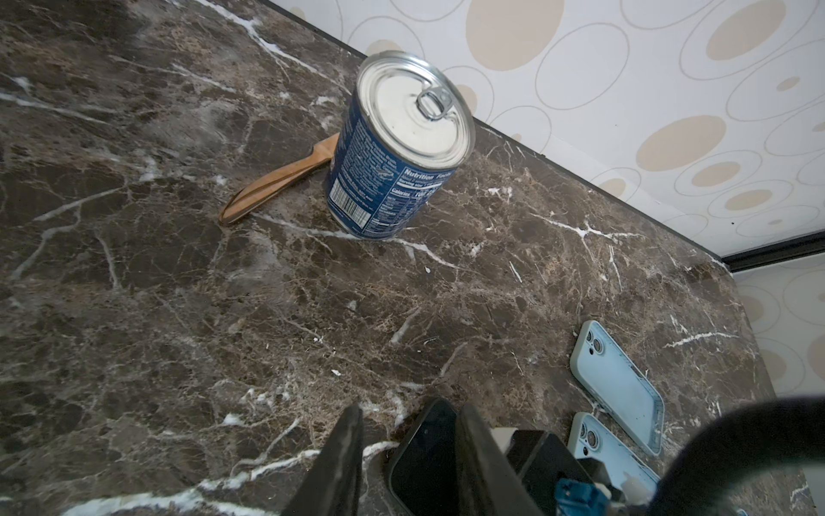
<question>Which direction, left or right, do you sweep the wooden handle to get it farther from the gripper, as the camera sees it?
(A) left
(B) right</question>
<answer>(A) left</answer>
<question>If I slice the image with a vertical cut through the gripper, which piece, right or left, would not contain the wooden handle?
(A) left
(B) right</question>
<answer>(B) right</answer>
